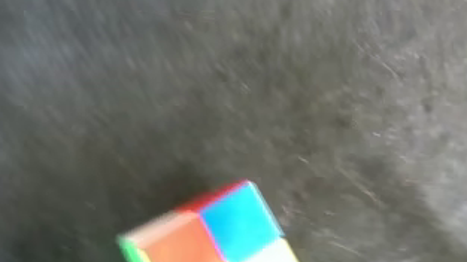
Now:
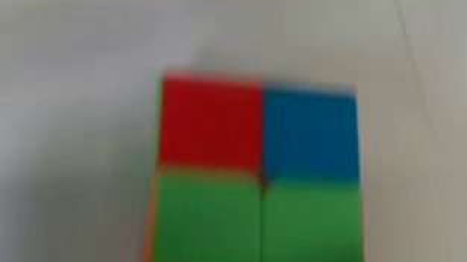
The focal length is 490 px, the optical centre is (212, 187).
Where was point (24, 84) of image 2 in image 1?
out of view
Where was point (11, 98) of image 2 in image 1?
out of view
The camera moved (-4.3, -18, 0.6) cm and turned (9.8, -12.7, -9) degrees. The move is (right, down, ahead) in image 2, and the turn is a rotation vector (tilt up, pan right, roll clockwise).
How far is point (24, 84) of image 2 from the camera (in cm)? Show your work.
Match in image 1: out of view, so can't triangulate
Depth by eye ≈ 17.0 cm
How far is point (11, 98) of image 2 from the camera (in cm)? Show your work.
Match in image 1: out of view, so can't triangulate
Depth by eye ≈ 16.8 cm
